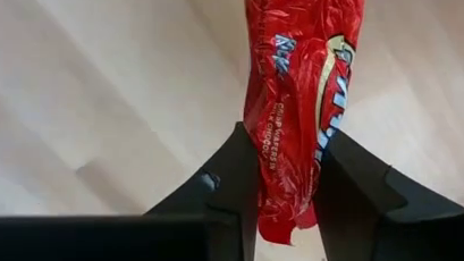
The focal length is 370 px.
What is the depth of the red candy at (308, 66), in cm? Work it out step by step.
Physical size ≈ 2.2 cm
Endpoints: (250, 51), (350, 77)
Apparent size = √((350 - 250)² + (77 - 51)²) = 103 px
Distance = focal length · physical size / apparent size = 370 · 2.2 / 103 = 7.9 cm
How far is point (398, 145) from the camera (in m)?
0.136
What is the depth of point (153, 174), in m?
0.152
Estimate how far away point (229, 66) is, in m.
0.129
